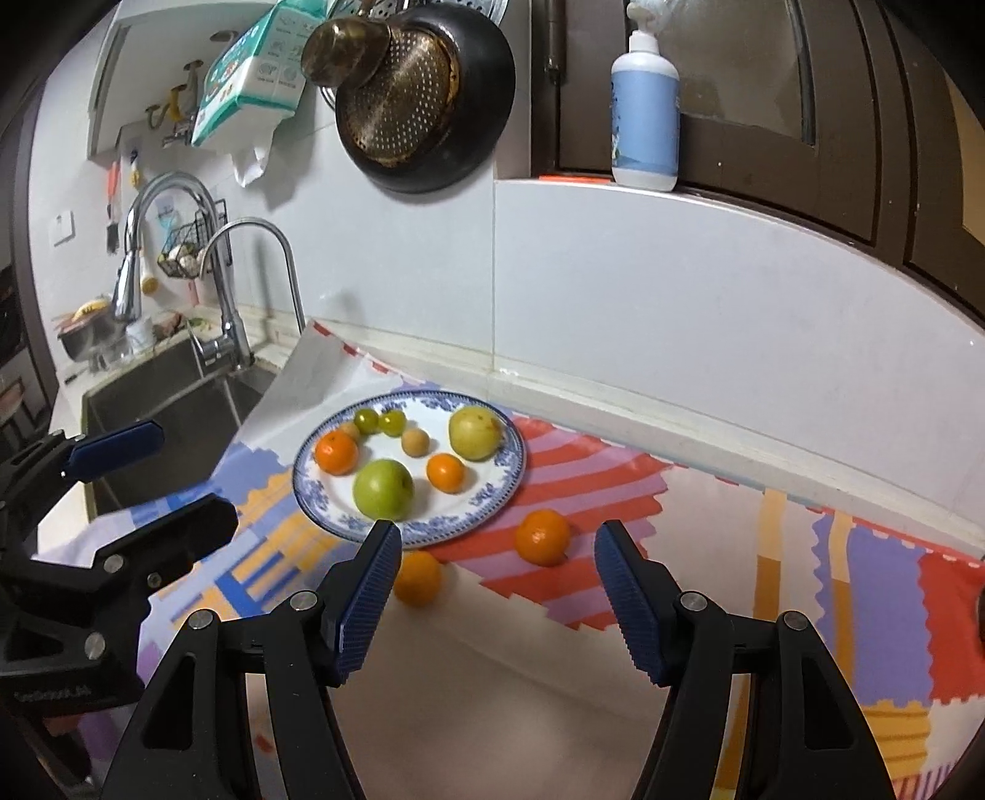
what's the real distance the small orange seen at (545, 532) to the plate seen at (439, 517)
around 3.4in
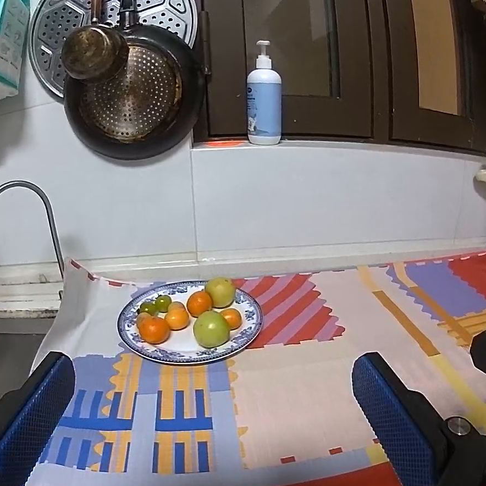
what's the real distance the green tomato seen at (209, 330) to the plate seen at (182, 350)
around 1.9in
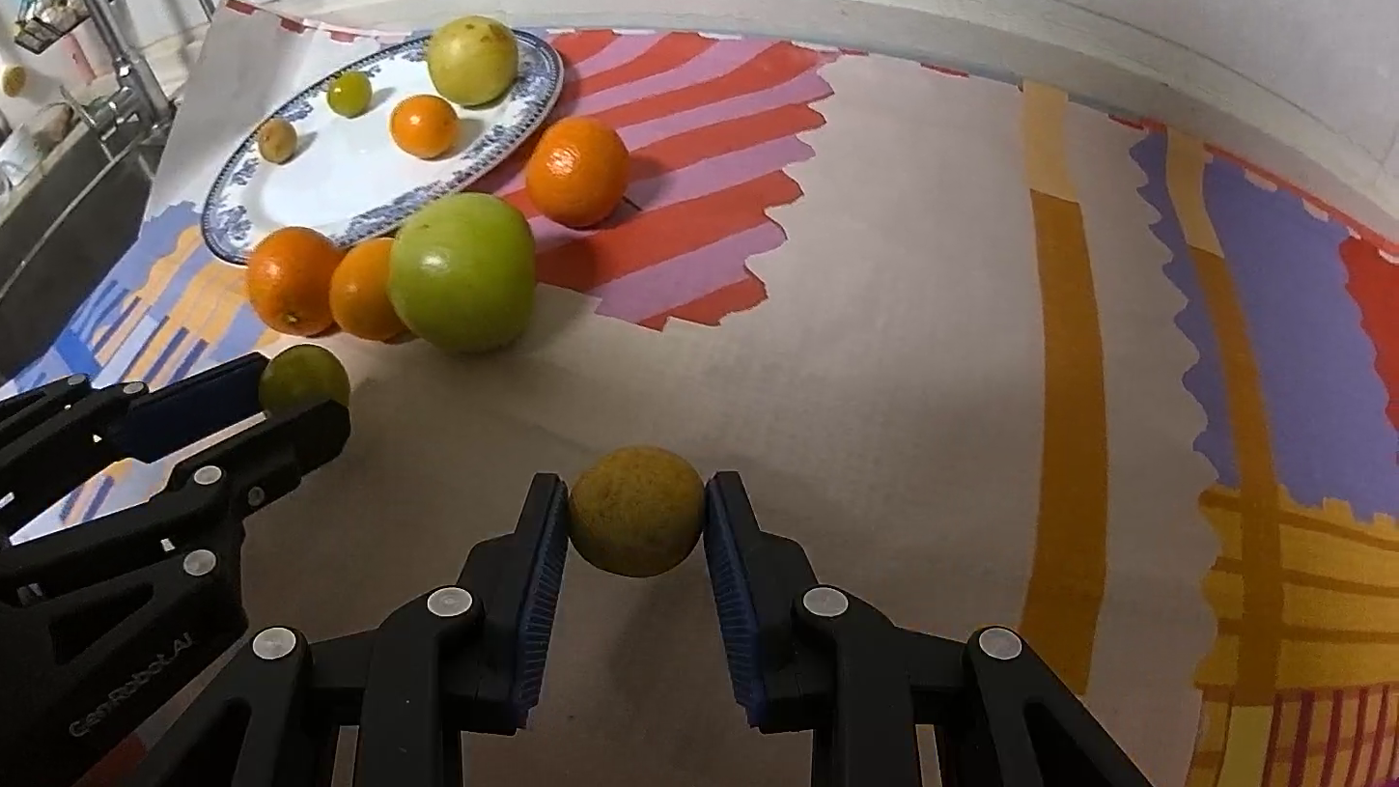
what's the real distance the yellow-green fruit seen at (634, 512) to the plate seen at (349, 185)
around 9.6in
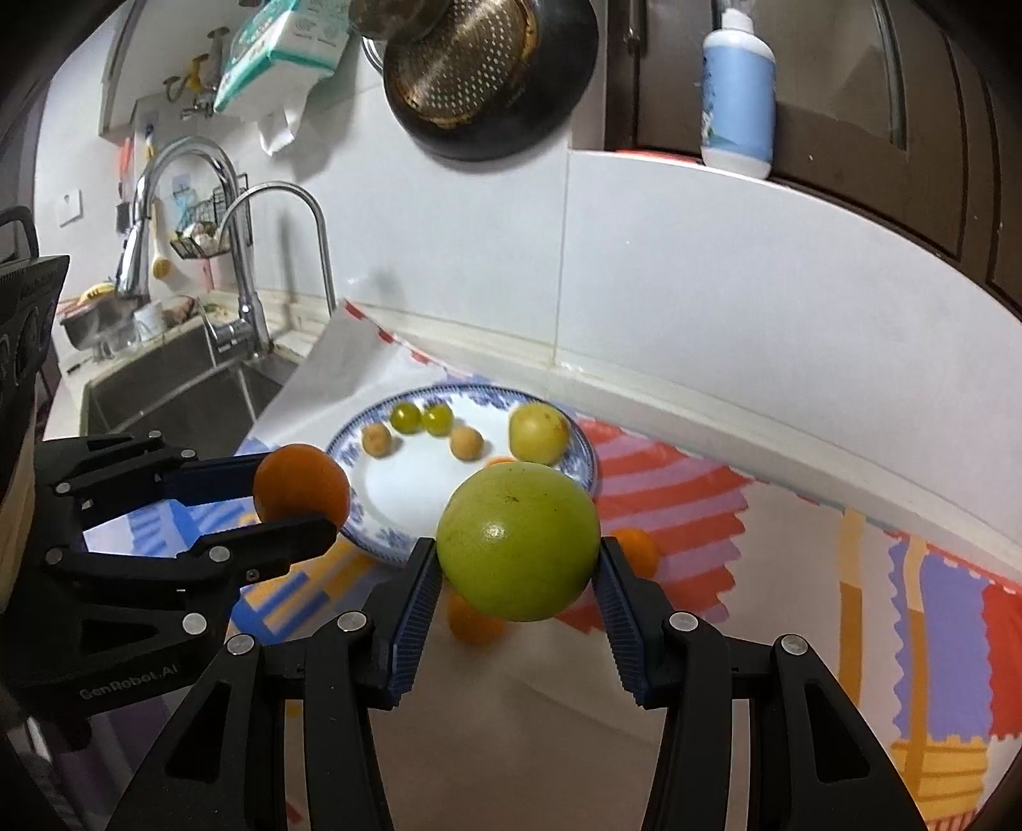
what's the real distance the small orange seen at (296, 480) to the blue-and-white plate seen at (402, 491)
around 6.2in
